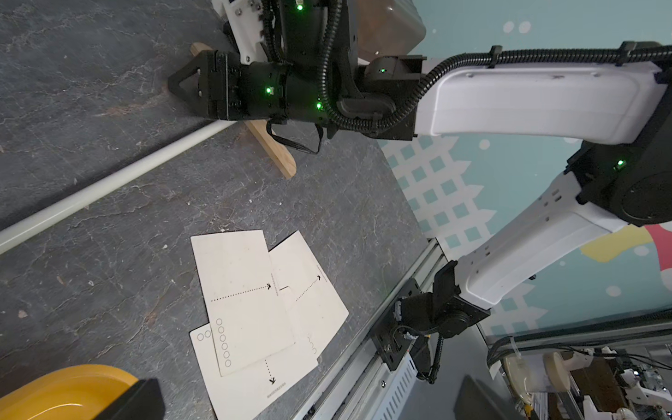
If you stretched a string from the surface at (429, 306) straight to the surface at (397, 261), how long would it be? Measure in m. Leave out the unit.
0.139
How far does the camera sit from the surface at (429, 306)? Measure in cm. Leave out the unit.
51.4
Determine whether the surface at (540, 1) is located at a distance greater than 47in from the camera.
No.
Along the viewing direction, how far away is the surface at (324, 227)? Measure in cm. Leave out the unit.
50.5
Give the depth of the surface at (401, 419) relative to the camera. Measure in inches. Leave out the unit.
18.2
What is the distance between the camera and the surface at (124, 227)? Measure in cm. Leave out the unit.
27.7
